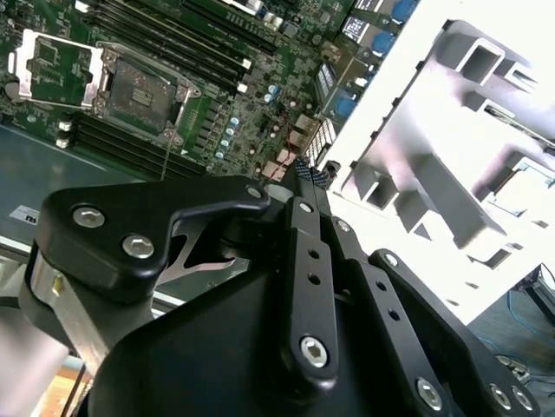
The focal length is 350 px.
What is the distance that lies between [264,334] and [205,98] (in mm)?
304

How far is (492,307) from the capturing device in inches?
64.51

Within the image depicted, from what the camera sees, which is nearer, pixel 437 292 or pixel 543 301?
pixel 437 292

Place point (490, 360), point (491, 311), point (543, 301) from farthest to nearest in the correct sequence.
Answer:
point (491, 311), point (543, 301), point (490, 360)

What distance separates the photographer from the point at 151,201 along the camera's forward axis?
8.8cm

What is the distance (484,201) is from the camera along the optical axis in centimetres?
38.9

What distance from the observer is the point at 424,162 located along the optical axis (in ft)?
1.247

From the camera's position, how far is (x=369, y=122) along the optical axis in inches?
7.56

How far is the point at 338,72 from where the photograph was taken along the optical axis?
0.765 ft

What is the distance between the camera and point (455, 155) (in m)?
0.374

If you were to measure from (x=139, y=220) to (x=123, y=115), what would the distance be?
0.308m

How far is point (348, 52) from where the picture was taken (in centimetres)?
23.1

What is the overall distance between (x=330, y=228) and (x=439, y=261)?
1.313 feet

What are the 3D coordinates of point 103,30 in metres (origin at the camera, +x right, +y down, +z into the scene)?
(-0.156, -0.159, 0.307)

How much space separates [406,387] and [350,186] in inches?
13.63

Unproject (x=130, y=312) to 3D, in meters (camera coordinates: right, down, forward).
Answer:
(-0.030, 0.022, 0.071)

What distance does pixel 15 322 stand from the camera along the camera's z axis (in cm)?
38.2

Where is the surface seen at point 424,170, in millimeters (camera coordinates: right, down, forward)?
(162, -39, 375)

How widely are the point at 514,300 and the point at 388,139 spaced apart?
5.514 ft

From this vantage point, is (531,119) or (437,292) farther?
(437,292)

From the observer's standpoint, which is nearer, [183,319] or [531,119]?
[183,319]

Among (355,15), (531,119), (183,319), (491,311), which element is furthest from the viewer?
(491,311)
